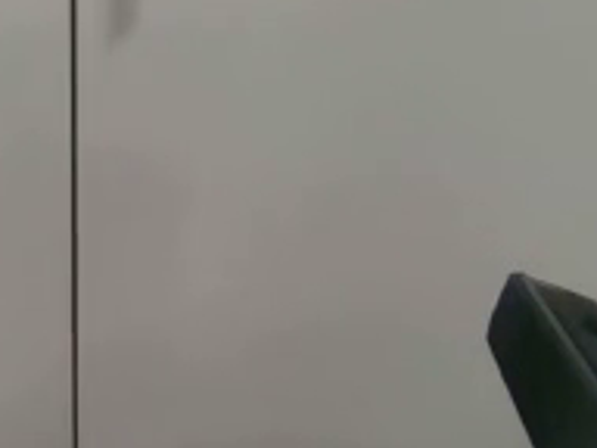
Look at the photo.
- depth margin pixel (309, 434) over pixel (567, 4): 149 mm
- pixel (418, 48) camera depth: 506 mm
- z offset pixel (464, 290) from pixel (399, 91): 83 mm
